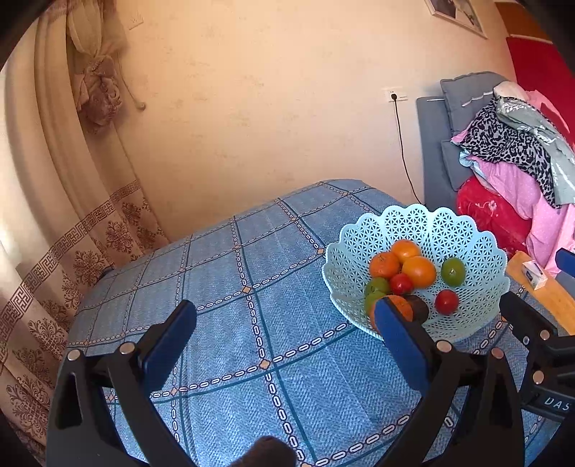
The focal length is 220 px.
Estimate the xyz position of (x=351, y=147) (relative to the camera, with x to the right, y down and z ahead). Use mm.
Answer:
(377, -512, 1139)

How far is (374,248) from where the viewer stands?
0.949 feet

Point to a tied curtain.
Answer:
(97,82)

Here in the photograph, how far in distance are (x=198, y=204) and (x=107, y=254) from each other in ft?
1.882

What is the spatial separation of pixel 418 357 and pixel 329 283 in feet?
0.516

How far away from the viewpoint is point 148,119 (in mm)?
823

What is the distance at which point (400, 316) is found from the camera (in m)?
0.084

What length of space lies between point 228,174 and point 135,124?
1.925 ft

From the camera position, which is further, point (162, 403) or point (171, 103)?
point (171, 103)

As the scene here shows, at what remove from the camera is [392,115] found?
3.552 feet

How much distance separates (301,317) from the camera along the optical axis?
259 mm

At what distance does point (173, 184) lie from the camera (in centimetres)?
101.6

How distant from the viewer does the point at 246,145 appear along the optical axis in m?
1.022

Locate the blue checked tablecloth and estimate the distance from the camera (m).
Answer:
(252, 305), 0.299 m

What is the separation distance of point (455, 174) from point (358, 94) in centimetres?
77.4

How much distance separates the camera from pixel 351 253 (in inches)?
10.85

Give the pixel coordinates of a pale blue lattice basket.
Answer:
(478, 244)

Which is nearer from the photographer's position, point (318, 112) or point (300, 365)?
point (300, 365)

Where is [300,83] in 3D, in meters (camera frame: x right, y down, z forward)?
(0.078, -0.781, 0.920)

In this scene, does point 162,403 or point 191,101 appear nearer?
point 162,403
